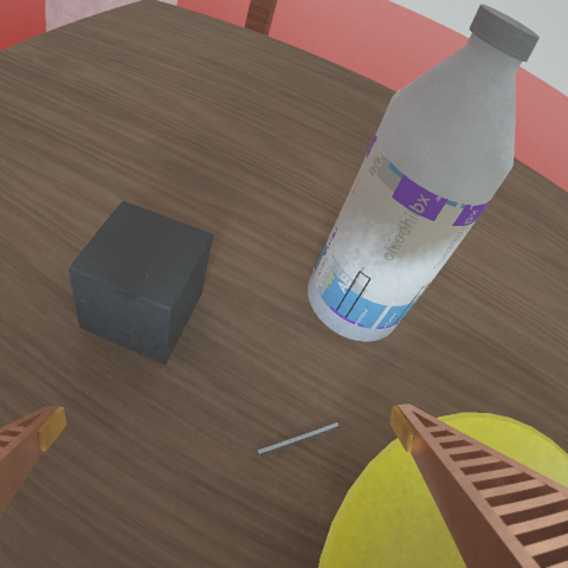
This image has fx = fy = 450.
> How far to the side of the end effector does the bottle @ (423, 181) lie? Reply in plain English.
Compared with the fingertips, the bottle @ (423, 181) sits off to the side by 3.3 in to the right.
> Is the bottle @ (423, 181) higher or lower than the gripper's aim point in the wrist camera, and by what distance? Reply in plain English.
To bring the jaws onto the bottle @ (423, 181) vertically in the wrist view, the gripper should travel 2.8 in up.
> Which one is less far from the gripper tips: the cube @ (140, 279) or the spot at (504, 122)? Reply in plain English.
Checking the cube @ (140, 279) against the spot at (504, 122), the one nearer my gripper is the cube @ (140, 279).
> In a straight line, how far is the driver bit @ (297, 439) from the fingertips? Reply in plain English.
Right now, the driver bit @ (297, 439) is 4.6 in from the gripper tips.
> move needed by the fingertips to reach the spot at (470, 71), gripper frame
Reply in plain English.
The hand-frame displacement from the fingertips to the spot at (470, 71) is 4.0 in to the right, 4.8 in up and 2.4 in forward.
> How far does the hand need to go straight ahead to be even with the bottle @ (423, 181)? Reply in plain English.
To be level with the bottle @ (423, 181), the gripper must still advance 3.1 in.
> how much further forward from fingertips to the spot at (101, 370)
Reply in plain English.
The along-axis distance from the fingertips to the spot at (101, 370) works out to 4.2 in.
